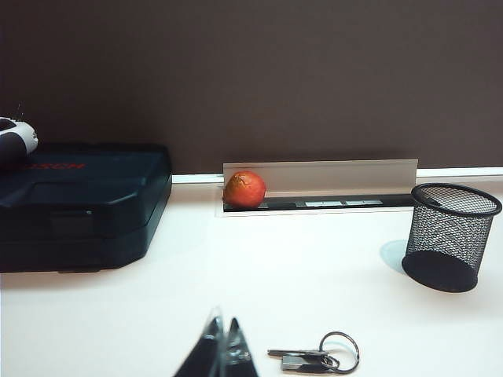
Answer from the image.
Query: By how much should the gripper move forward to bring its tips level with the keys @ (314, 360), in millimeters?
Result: about 133 mm
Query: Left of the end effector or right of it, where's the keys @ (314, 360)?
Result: right
